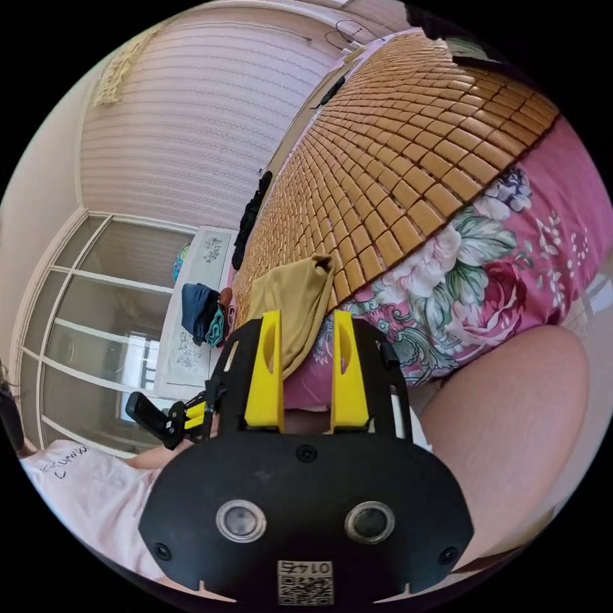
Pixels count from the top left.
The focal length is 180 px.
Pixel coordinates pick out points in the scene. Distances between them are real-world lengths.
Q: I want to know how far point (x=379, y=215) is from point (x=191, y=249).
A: 1.907 m
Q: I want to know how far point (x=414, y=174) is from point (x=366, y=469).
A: 0.216 m
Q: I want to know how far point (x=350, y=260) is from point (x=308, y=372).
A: 0.159 m
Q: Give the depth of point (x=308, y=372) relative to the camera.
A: 0.243 m
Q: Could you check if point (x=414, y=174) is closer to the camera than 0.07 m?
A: no
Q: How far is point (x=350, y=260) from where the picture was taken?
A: 0.196 m
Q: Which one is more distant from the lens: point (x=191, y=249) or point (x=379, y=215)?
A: point (x=191, y=249)
